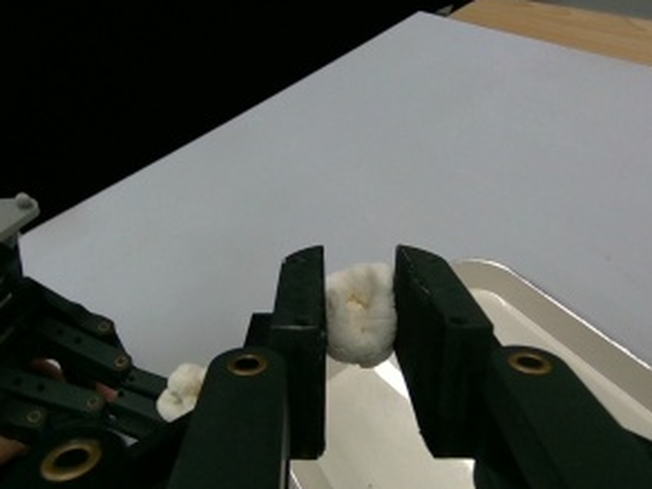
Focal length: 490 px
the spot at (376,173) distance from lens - 38.2 cm
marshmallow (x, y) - (360,315)
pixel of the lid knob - no lid knob in this image
